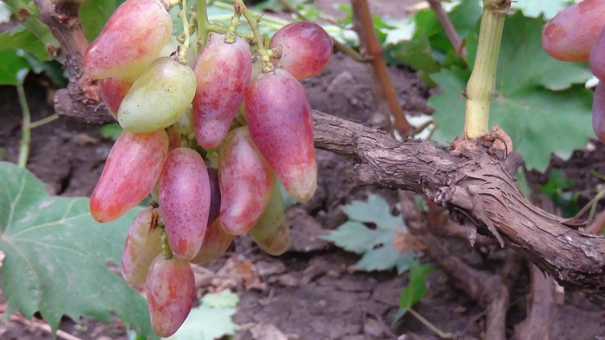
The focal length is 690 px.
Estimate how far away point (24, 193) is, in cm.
29.0
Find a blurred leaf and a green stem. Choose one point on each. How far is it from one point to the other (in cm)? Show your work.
Blurred leaf: at (371, 236), depth ≈ 33.1 cm
Green stem: at (244, 14), depth ≈ 17.3 cm
Offset in the image plane ≈ 10.0 cm
Depth offset = 33.1 − 17.3 = 15.8 cm
Straight-line distance = √(offset in the image plane² + depth offset²) = √(10.0² + 15.8²) = 18.7 cm
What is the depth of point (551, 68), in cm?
26.7
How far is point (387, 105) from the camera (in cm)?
31.1
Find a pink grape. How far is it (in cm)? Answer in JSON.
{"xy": [284, 129], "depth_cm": 16.9}
